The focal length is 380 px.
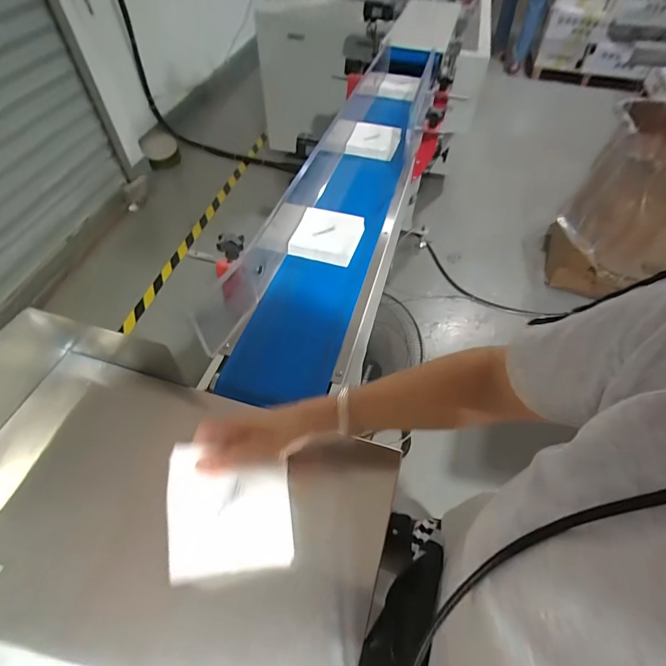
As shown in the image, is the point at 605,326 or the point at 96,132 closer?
the point at 605,326

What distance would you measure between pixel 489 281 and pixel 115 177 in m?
2.034

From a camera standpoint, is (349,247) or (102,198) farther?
(102,198)

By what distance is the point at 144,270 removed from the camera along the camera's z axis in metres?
2.362

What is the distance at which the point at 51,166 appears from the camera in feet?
5.785

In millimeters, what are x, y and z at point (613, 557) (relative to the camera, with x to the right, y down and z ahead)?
(123, 99, 168)

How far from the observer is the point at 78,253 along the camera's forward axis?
2048 millimetres

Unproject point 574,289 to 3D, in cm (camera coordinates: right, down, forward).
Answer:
(116.3, -21.1, 184.5)

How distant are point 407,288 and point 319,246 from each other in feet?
3.851

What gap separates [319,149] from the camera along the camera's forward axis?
948 millimetres

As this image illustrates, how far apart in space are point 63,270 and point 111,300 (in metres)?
0.312

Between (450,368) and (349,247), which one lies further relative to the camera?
(349,247)

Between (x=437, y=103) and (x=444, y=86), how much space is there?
0.041 metres

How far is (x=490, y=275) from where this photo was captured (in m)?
1.955

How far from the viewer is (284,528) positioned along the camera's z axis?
39.0 cm

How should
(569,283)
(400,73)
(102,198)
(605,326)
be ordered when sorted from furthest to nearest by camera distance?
(102,198)
(569,283)
(400,73)
(605,326)

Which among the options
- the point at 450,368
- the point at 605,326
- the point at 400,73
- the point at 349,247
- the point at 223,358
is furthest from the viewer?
the point at 400,73

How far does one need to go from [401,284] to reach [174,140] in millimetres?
1845

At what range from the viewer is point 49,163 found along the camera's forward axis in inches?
68.96

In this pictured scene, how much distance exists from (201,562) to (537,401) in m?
0.337

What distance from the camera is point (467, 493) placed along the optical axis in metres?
1.161

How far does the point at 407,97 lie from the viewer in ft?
3.720

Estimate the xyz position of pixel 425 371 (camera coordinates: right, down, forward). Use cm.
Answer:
(9.7, 4.1, 40.1)
